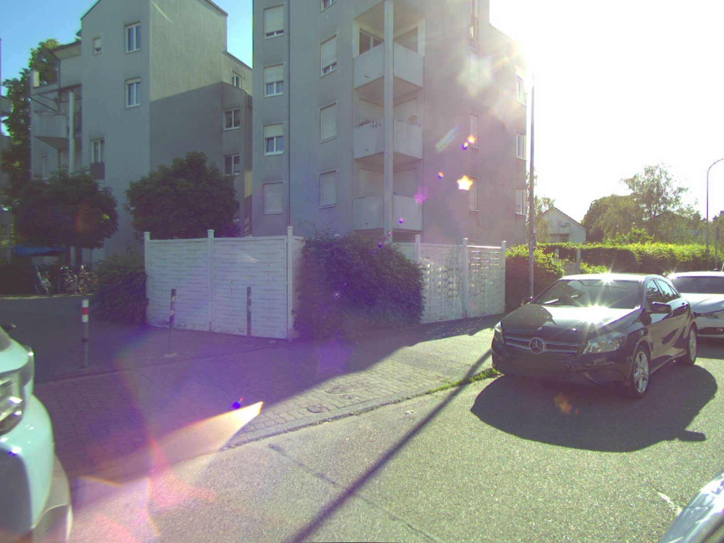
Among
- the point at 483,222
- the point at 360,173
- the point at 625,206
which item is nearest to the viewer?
the point at 360,173

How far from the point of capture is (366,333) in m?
8.91

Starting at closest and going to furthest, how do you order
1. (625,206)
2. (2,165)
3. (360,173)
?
(360,173) → (2,165) → (625,206)

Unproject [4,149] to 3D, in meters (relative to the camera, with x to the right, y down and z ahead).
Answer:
(-27.30, -8.99, 33.71)

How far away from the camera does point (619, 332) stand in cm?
511

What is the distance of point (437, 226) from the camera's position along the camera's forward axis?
713 inches

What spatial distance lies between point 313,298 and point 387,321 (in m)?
1.91

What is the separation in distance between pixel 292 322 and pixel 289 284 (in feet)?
2.14

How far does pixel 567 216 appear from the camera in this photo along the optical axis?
73363 mm

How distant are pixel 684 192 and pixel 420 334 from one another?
184 feet

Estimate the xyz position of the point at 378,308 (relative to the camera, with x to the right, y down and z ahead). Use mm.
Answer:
(328, 717, 9057)

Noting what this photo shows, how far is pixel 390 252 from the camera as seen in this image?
30.7ft

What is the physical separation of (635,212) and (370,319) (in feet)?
176

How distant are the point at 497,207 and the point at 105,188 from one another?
20041 millimetres

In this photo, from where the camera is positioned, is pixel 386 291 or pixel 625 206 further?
pixel 625 206

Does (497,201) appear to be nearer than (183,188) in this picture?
No

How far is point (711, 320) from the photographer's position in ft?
29.1

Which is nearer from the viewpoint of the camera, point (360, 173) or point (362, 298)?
point (362, 298)

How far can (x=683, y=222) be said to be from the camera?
5502 cm

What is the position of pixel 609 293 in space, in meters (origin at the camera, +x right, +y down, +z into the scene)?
(4.37, 0.37, 8.03)

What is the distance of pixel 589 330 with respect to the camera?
16.9ft

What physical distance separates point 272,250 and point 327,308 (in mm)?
1494

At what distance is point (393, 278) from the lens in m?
9.21
